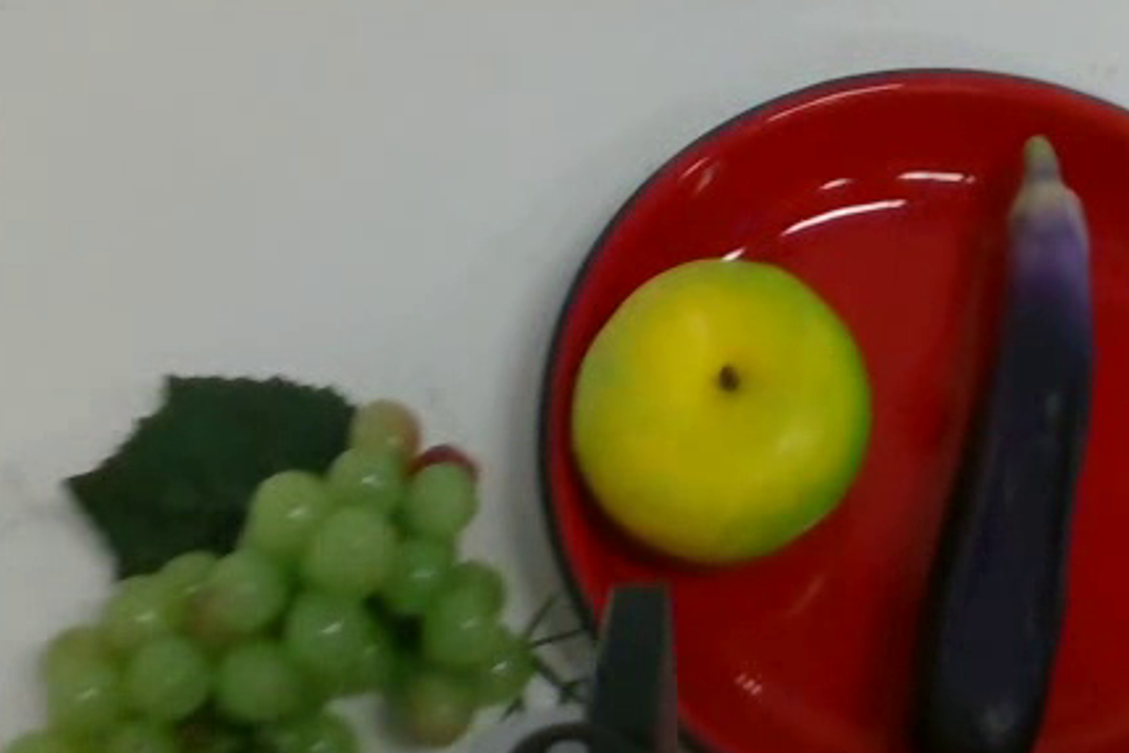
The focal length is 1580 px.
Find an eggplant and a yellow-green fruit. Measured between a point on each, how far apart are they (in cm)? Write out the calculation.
Eggplant: pixel (999, 575), depth ≈ 42.3 cm
Yellow-green fruit: pixel (723, 402), depth ≈ 41.1 cm
Gap in the image plane ≈ 8.7 cm
Depth gap = 42.3 − 41.1 = 1.2 cm
Distance = √(gap in the image plane² + depth gap²) = √(8.7² + 1.2²) = 8.8 cm
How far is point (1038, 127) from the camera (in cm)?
49.9
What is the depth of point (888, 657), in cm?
45.1
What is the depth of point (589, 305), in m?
0.45
